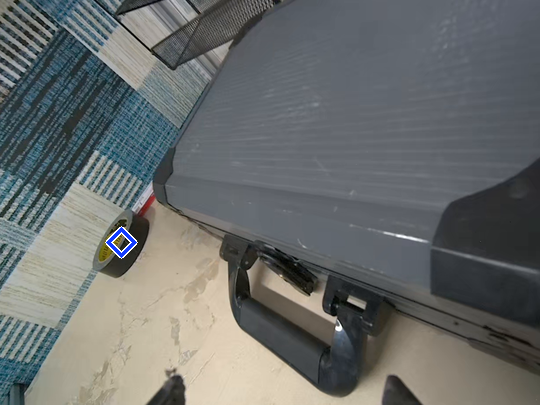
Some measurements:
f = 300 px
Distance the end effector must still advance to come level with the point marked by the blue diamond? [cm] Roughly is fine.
34 cm more.
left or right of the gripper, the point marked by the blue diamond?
For the point marked by the blue diamond, it's left.
